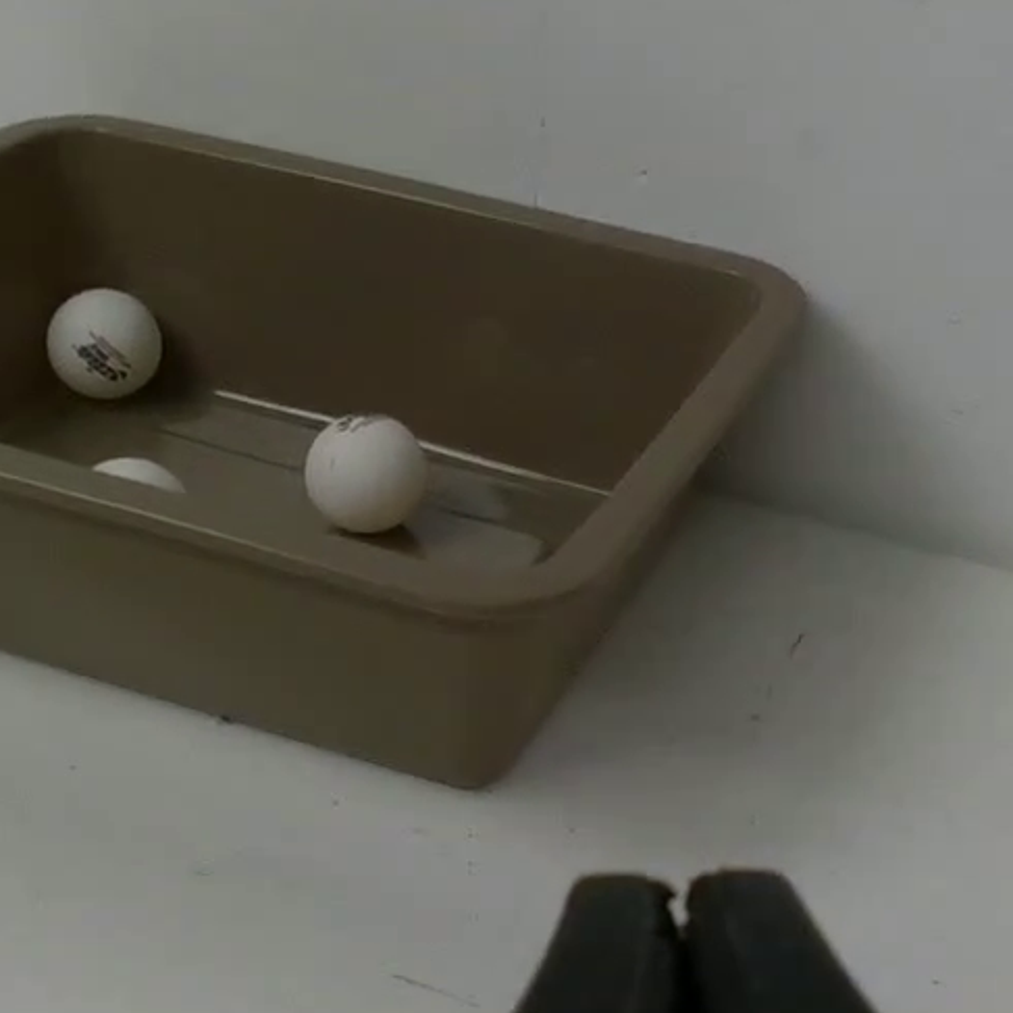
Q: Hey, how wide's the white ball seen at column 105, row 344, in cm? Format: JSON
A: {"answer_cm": 3.8}
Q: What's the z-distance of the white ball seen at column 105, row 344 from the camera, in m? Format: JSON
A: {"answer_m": 0.639}
